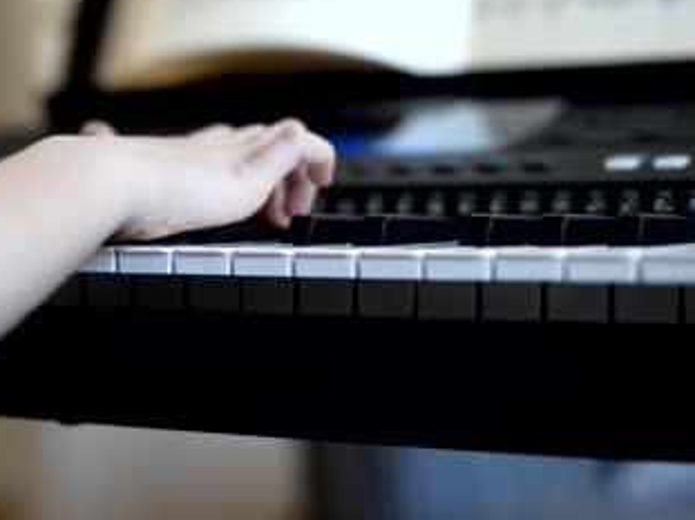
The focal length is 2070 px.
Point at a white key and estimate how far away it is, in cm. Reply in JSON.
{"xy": [528, 264], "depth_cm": 66.4}
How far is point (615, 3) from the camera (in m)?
0.972
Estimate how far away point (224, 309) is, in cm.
71.8
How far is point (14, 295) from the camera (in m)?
0.640
